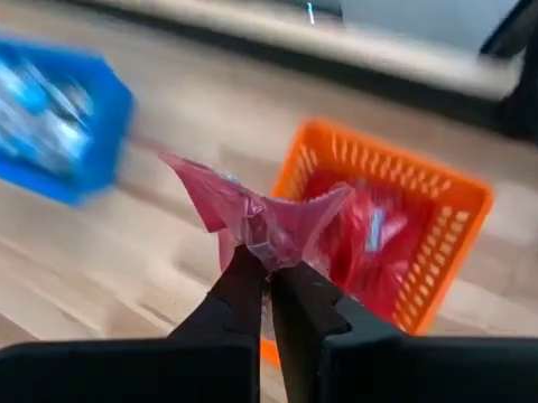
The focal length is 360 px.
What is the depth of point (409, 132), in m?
0.260
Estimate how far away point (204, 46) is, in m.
0.305
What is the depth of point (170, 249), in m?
0.325
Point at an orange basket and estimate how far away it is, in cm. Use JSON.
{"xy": [331, 149], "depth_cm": 24.4}
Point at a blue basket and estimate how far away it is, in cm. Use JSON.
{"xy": [81, 65], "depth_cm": 29.1}
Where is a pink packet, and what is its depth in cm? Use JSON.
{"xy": [256, 214], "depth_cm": 10.4}
